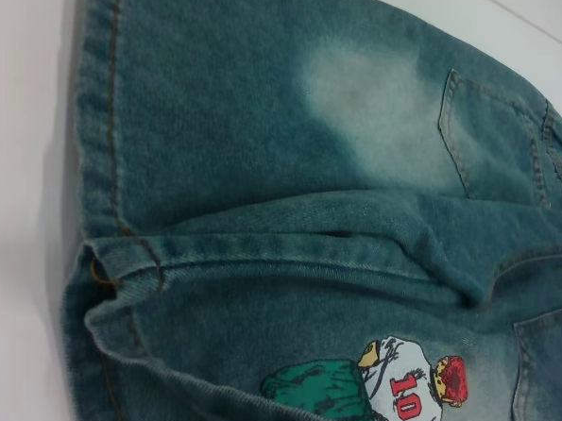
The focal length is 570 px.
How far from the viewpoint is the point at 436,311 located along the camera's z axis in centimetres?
29.5

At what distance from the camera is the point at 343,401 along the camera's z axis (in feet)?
0.790

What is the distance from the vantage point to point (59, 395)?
0.174m

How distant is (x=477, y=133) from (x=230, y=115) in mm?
212

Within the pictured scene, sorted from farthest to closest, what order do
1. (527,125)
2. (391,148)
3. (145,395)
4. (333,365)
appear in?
(527,125)
(391,148)
(333,365)
(145,395)

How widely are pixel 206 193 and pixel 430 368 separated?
0.144 m

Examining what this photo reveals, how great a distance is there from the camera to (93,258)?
0.173 metres

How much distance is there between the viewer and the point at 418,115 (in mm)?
363

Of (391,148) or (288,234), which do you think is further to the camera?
(391,148)

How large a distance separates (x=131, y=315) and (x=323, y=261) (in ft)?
0.246

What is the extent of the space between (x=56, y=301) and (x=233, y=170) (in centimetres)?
9.4

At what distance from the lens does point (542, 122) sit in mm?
465

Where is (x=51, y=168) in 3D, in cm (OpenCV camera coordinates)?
(-7.8, -1.4, 19.6)

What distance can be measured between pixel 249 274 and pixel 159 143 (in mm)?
66

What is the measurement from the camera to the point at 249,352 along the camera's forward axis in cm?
21.6

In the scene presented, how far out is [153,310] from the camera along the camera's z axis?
0.194 meters

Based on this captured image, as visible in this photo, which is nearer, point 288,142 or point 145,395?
point 145,395

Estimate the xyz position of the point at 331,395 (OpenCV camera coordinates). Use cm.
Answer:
(2.1, 7.6, 23.6)

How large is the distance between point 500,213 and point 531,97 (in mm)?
170

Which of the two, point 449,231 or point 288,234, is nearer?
point 288,234

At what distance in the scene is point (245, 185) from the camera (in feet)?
0.812

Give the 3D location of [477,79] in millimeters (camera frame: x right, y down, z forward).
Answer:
(142, -94, 422)

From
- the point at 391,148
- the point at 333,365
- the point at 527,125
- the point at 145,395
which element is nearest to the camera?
the point at 145,395
